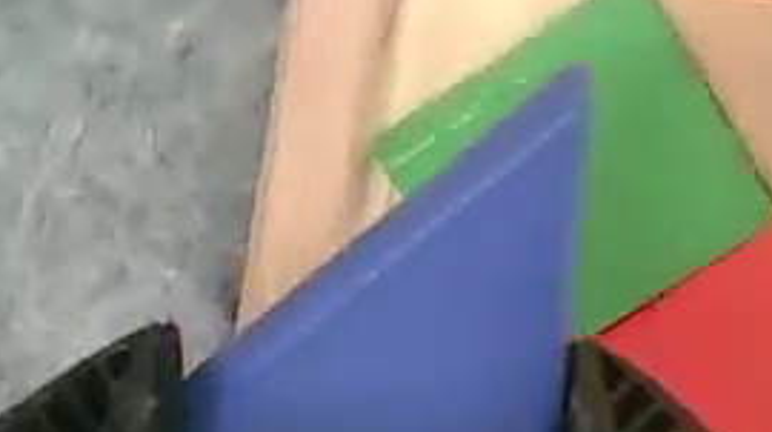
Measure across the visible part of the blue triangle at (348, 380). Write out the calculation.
Actual span ≈ 3.5 cm
Edge pixels: (205, 363), (560, 406)
Span in pixels = √((560 - 205)² + (406 - 363)²) = 358 px
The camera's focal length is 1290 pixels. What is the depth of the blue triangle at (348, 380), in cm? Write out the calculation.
Distance = focal length · actual span / span in pixels = 1290 · 3.5 / 358 = 12.6 cm
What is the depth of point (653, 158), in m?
0.156
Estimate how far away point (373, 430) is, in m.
0.123
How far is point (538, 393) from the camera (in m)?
0.125
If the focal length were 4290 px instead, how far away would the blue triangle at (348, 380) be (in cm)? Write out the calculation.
Distance = focal length · actual span / span in pixels = 4290 · 3.5 / 358 = 41.9 cm
